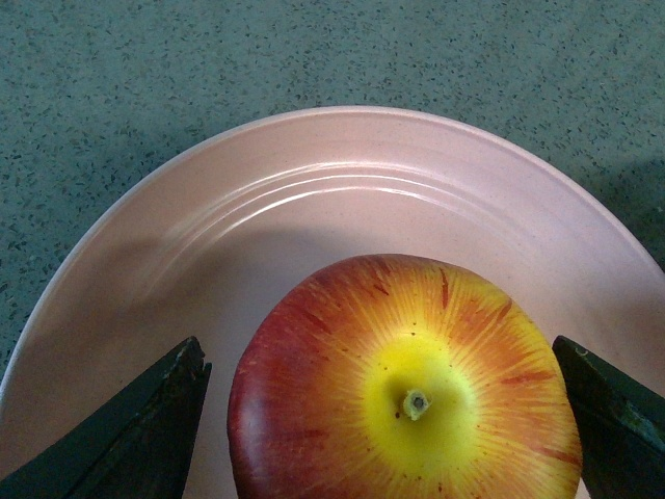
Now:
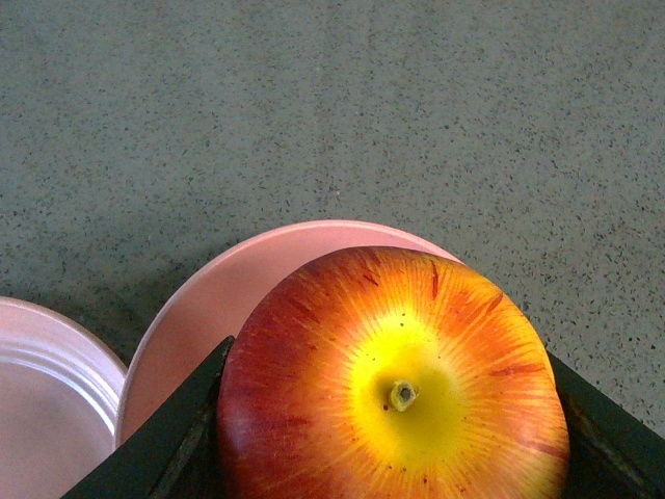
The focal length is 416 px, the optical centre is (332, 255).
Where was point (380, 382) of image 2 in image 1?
moved
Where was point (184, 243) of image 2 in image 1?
[606, 148]
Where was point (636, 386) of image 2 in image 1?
out of view
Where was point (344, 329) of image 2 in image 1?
moved
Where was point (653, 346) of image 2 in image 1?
out of view
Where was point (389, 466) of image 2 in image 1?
moved
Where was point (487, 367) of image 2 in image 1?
moved
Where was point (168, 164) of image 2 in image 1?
[576, 63]
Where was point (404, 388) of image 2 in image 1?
moved
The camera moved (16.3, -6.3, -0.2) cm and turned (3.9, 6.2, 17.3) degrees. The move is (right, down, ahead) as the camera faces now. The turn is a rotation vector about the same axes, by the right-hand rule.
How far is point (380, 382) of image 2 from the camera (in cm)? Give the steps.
In image 1: it moved, so can't triangulate
Depth by eye ≈ 7.0 cm
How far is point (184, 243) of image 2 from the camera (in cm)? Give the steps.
In image 1: (606, 148)
Lens distortion: small
Without the rotation = (606, 148) rotated by (-3.9, -6.2, -17.3) degrees = (506, 119)
Parallax in x = 506 − 184 = 322 px
Pixels from centre = 506 − 332 = 174 px
Depth = (focal length × move right − pixels from centre × move ahead) ÷ parallax = (416 × 16.3 − 174 × (-0.2)) ÷ 322 = (6780.8 − (-34.8)) ÷ 322 = 6815.6 ÷ 322 = 21.2 cm
